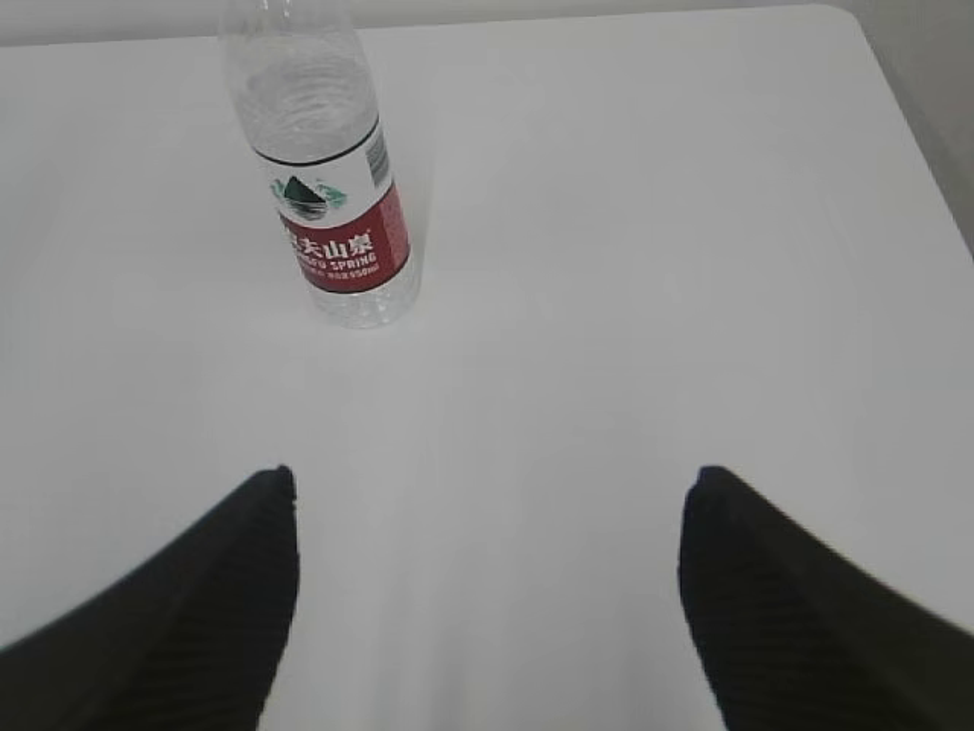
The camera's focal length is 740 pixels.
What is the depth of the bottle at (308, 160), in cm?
33.4
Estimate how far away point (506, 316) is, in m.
0.427
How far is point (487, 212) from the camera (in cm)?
48.0
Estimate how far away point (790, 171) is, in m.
0.483
